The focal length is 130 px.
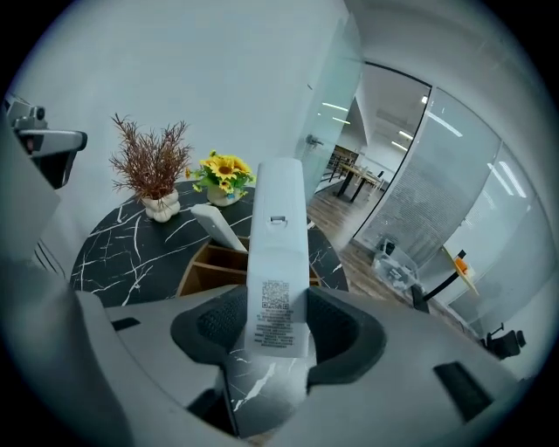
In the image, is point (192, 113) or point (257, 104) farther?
point (257, 104)

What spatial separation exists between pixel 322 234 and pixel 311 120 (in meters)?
1.116

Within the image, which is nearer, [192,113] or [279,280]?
[279,280]

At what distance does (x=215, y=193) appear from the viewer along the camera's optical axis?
1.370 ft

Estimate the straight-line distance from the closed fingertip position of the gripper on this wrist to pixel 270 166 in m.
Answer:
0.106

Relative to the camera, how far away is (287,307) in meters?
0.089

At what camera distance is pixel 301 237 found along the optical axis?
0.335 ft

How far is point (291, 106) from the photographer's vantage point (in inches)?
29.90

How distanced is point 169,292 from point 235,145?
731 millimetres

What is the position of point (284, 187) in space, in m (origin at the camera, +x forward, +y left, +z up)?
(0.112, -0.005, 0.030)

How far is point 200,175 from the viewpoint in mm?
401

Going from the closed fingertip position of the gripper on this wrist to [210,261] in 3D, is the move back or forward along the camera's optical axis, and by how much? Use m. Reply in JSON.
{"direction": "forward", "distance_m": 0.117}

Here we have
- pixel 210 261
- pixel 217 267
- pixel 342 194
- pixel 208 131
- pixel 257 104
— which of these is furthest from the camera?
pixel 342 194

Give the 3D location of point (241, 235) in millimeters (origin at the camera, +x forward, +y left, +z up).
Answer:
(378, 109, -39)

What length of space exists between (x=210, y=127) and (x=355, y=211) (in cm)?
297.6

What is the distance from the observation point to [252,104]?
0.568 metres

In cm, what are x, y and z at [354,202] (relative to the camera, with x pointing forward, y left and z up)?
(313.0, -195.4, 52.0)

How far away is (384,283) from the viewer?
4.249 ft

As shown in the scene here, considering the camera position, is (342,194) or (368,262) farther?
(342,194)

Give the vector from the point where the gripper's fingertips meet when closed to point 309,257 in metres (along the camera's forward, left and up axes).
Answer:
(0.273, -0.099, -0.054)

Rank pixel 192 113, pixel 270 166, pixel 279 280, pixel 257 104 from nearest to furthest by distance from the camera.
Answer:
pixel 279 280 < pixel 270 166 < pixel 192 113 < pixel 257 104

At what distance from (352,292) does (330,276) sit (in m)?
1.112

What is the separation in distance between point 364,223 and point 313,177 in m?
0.981

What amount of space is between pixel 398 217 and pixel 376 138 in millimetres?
2920

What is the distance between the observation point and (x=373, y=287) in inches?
47.75

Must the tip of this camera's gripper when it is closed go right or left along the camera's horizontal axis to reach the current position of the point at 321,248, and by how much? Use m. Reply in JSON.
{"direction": "right", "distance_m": 0.152}

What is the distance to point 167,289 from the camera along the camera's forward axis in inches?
7.99
